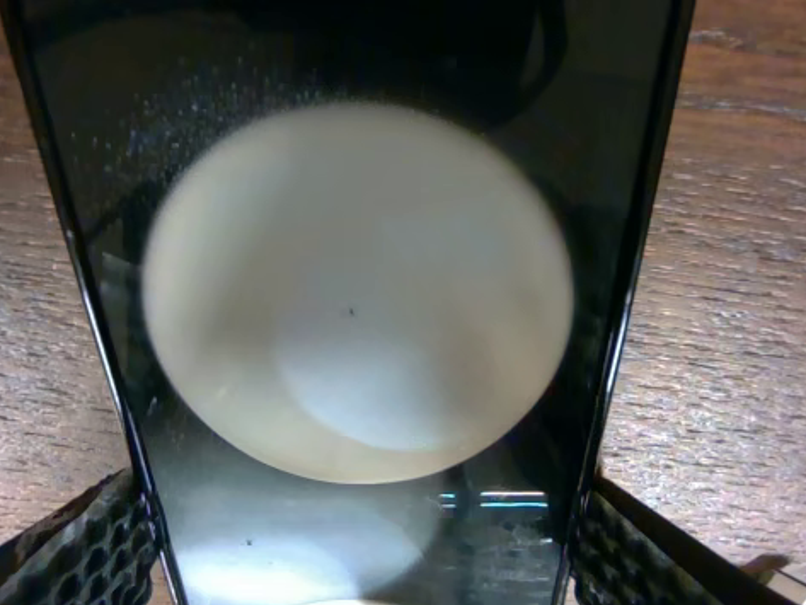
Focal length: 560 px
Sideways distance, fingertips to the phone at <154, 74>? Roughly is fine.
left by 1in
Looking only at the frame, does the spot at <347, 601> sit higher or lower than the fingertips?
lower
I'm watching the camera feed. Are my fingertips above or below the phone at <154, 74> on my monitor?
below
